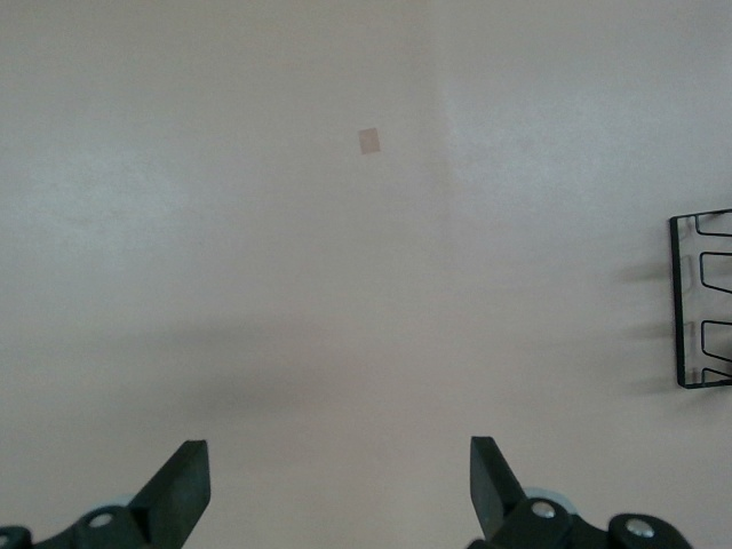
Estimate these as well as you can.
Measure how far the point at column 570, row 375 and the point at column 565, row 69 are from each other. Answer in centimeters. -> 38.8 cm
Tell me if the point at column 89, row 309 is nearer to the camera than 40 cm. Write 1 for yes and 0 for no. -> 0
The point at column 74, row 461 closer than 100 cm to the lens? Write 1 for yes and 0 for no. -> 1
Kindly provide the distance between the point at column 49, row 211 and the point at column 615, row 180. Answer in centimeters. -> 72.5 cm
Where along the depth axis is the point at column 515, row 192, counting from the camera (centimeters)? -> 55.8 cm
